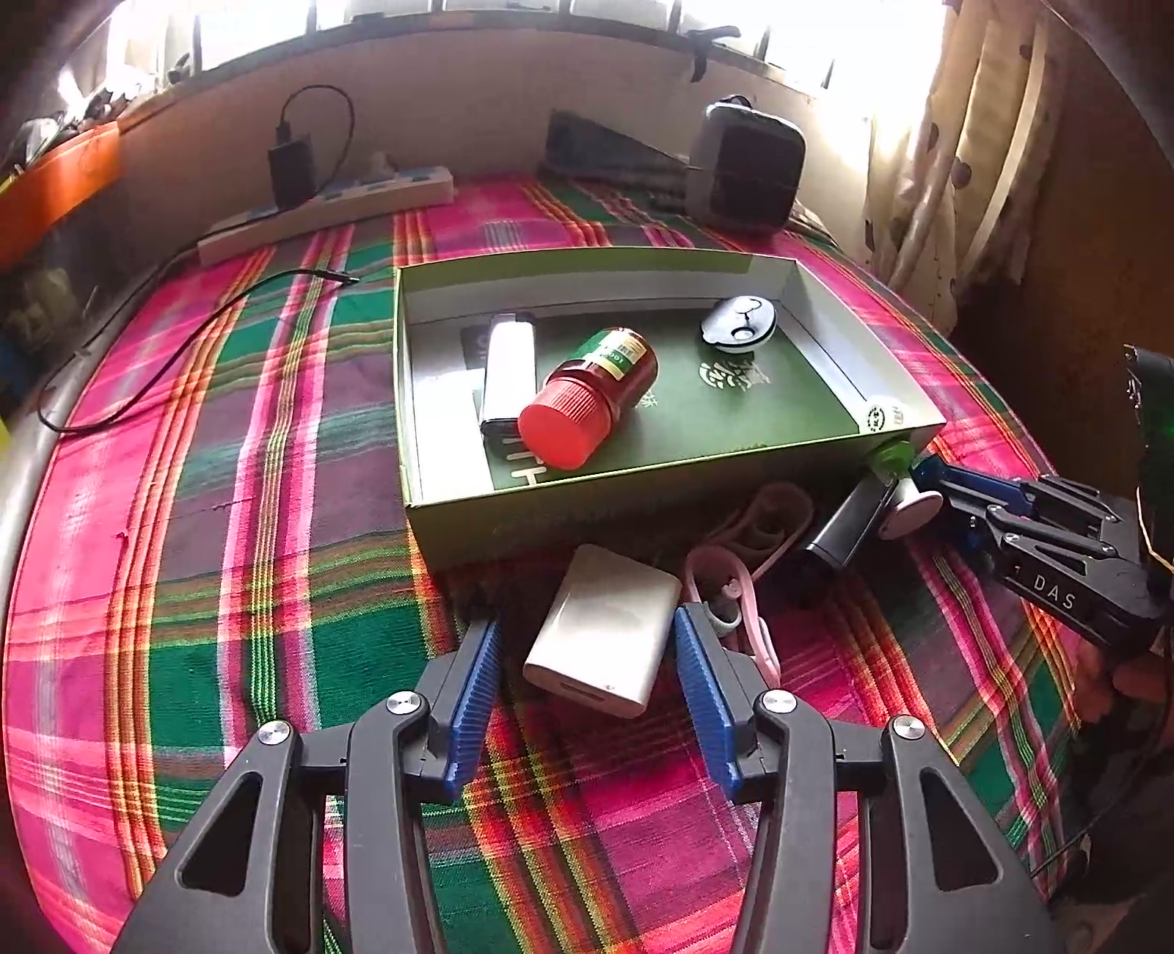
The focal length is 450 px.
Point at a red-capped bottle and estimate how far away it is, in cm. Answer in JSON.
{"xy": [588, 397], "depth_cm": 14.5}
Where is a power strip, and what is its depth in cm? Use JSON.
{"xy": [331, 213], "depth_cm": 29.9}
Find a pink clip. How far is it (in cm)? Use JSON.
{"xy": [734, 610], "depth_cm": 12.5}
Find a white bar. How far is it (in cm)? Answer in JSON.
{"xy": [507, 375], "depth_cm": 17.5}
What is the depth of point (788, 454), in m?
0.141
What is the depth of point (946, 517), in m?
0.172
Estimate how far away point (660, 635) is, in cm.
11.4
